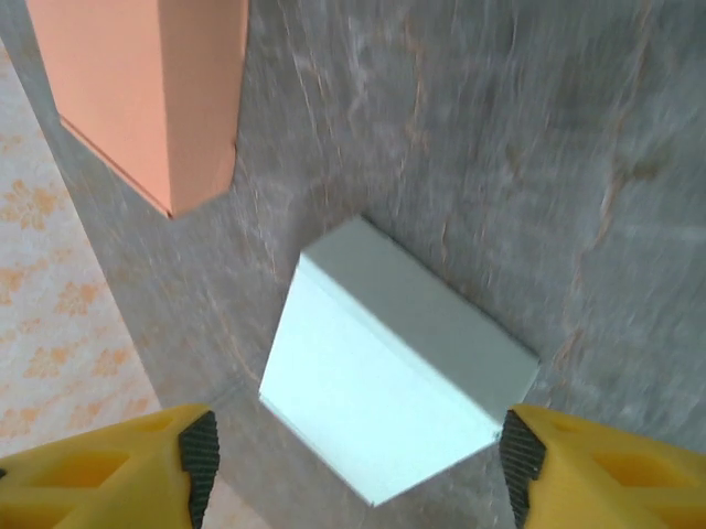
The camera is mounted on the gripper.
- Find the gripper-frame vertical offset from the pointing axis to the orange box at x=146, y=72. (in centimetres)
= 6.5 up
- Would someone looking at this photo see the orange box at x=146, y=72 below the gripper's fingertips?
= no
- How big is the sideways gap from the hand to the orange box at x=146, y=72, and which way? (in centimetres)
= 8.7 to the left
